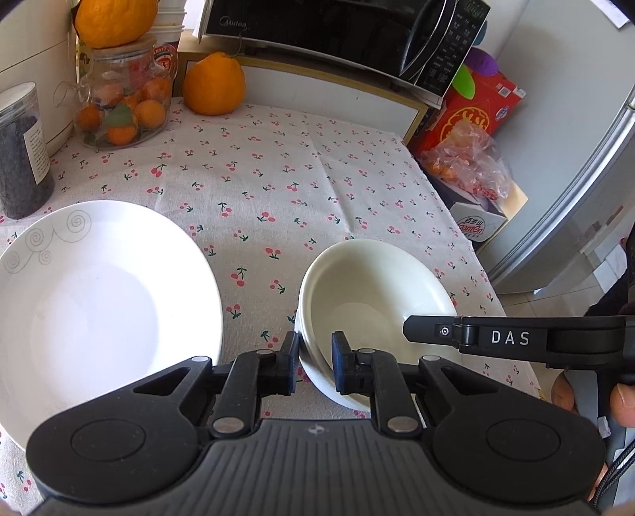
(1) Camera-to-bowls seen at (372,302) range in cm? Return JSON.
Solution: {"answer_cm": 20.1}
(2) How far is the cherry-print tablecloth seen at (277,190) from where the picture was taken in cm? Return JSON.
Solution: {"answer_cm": 31.6}
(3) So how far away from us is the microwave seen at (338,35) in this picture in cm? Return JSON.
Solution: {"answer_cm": 35.3}
